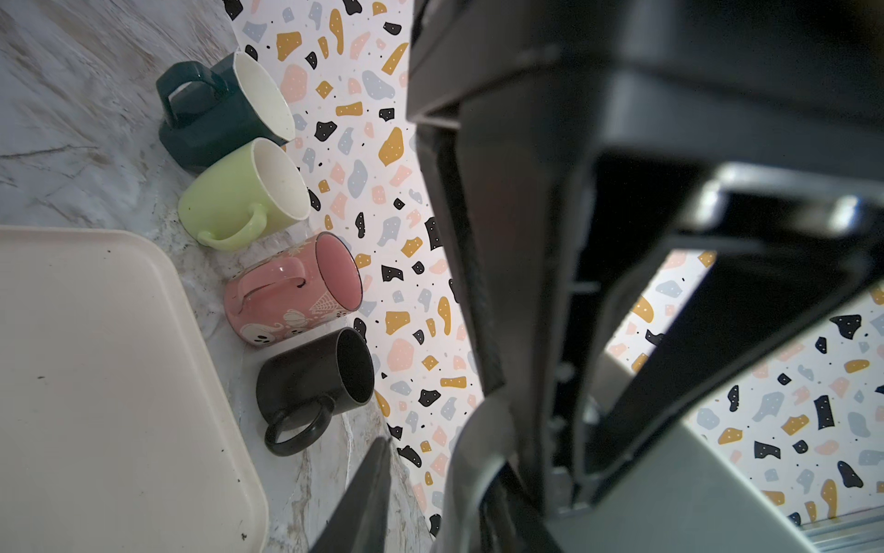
**How far in front of the tool tip does the red-lined mug located at (302, 286) sit along the tool axis, ignoring sideways offset in cm?**
about 19.9 cm

**Looking down from my wrist, is the red-lined mug located at (302, 286) off to my left? Yes or no?**
yes

**From the jaws, how far left or right is the black mug located at (317, 381) in cm?**
11.4 cm left

